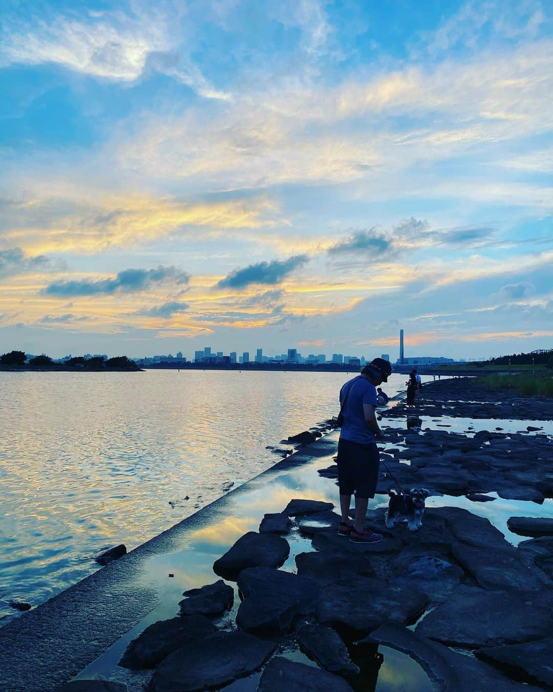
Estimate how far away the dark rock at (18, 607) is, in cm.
568.0
